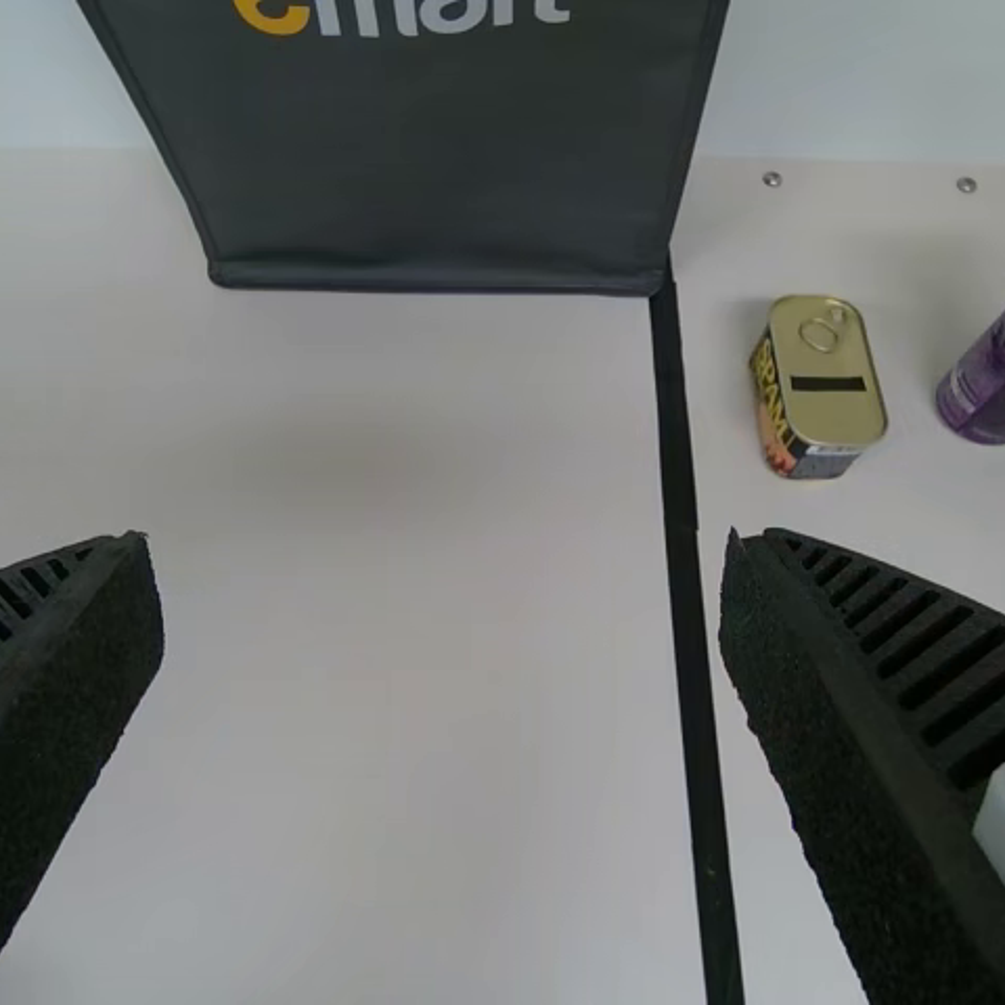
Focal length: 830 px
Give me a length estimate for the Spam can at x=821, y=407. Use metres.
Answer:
0.11 meters.
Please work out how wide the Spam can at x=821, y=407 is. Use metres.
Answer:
0.07 meters.
